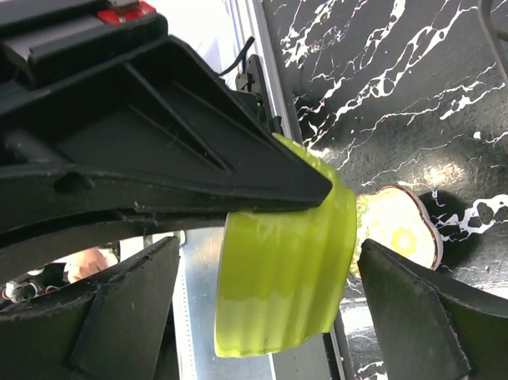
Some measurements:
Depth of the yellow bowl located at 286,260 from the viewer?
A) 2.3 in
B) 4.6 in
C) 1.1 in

B

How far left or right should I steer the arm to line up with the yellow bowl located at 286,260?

0.3 in to the right.

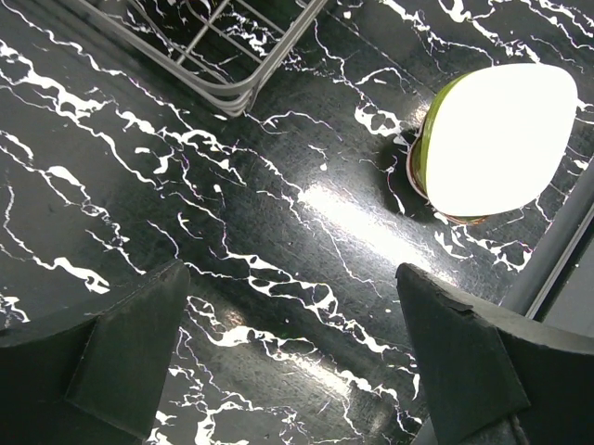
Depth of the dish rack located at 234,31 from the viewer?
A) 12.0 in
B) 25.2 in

A

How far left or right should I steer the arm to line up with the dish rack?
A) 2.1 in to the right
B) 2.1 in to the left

B

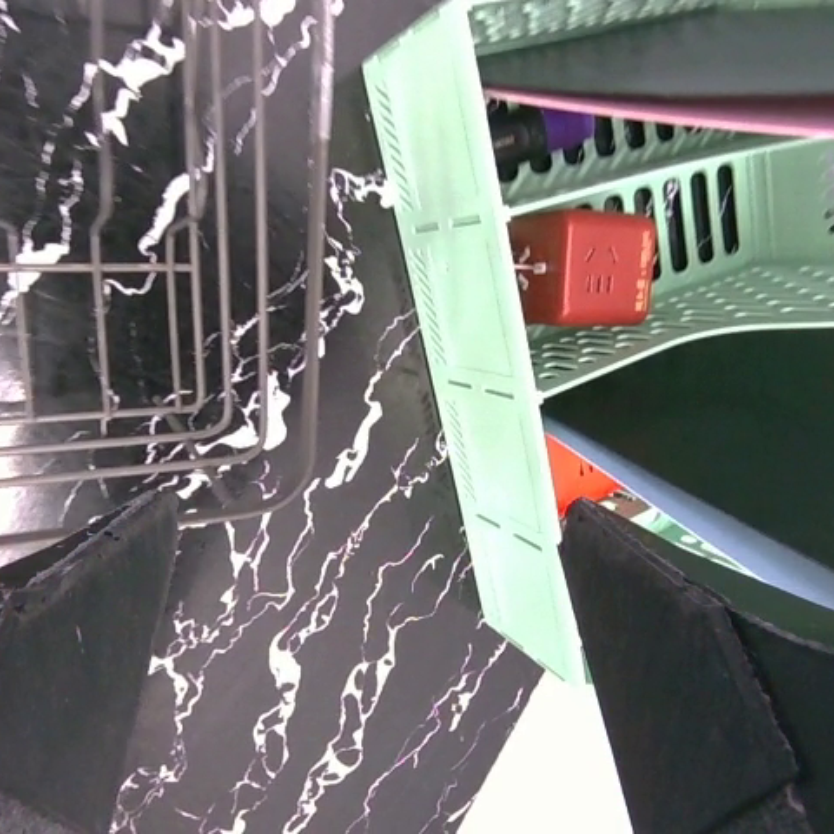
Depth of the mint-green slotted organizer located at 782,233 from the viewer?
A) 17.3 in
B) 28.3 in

A

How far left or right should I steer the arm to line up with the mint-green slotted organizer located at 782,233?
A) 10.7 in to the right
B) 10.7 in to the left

A

